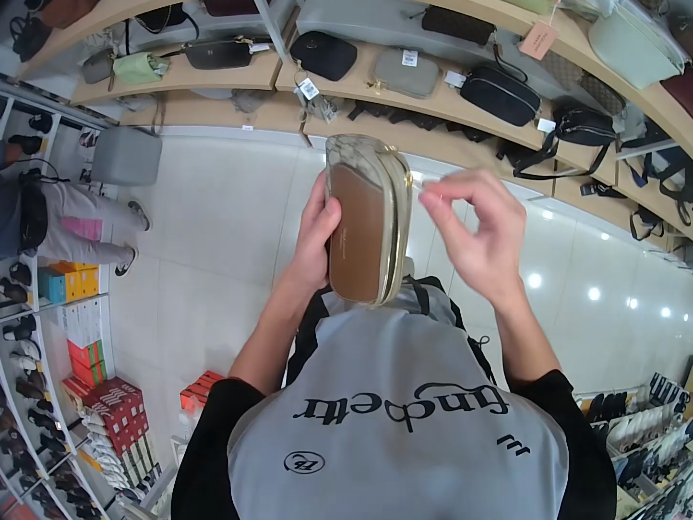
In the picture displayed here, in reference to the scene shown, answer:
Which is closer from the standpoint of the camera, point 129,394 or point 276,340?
point 276,340

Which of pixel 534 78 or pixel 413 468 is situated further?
pixel 534 78

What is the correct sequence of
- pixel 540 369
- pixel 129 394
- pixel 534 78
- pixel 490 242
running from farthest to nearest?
1. pixel 129 394
2. pixel 534 78
3. pixel 540 369
4. pixel 490 242

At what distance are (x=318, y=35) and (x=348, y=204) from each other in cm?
71.7

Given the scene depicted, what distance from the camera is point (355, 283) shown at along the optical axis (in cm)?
33.7

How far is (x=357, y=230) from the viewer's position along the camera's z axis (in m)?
0.295

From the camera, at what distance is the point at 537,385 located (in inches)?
12.94

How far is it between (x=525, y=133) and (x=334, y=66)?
0.599 m

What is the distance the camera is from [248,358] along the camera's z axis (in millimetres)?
386

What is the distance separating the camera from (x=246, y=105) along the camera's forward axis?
3.558 feet

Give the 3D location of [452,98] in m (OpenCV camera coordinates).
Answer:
(0.297, -0.470, 0.723)

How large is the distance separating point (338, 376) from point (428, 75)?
0.784 metres

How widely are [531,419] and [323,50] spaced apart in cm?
92.7

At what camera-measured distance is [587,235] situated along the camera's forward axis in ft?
5.014

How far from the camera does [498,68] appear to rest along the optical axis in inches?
24.58

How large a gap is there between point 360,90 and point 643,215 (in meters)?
1.728

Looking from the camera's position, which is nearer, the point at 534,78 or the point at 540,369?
the point at 540,369

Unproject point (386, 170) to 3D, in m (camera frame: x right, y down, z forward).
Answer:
(0.036, -0.081, 0.258)

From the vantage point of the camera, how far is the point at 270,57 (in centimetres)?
73.3

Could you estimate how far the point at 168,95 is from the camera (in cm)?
116.5

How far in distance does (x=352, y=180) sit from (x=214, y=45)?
763 millimetres

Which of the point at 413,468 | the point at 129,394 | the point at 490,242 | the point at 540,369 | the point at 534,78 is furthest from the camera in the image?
the point at 129,394

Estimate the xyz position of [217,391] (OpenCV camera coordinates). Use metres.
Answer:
(-0.189, 0.186, 0.364)
